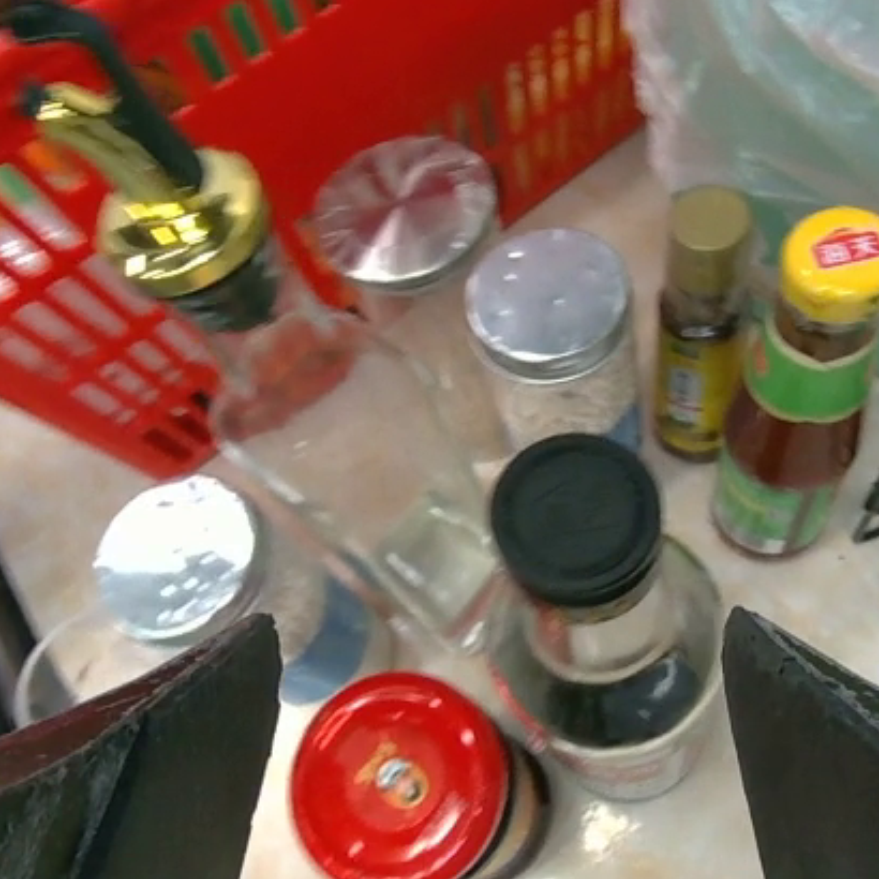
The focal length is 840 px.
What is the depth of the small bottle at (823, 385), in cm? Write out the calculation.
Physical size ~ 4.0 cm
Endpoints: (747, 366), (867, 397)
Size in pixels = sqrt((867 - 747)**2 + (397 - 366)**2) = 124 px
Depth = focal length * physical size / size in pixels = 840 * 4.0 / 124 = 27.1 cm
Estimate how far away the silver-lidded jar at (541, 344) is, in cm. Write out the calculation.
Physical size ~ 5.2 cm
Endpoints: (479, 351), (630, 335)
Size in pixels = sqrt((630 - 479)**2 + (351 - 335)**2) = 152 px
Depth = focal length * physical size / size in pixels = 840 * 5.2 / 152 = 28.7 cm
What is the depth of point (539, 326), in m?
0.284
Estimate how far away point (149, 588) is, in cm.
26.8
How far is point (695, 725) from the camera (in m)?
0.227
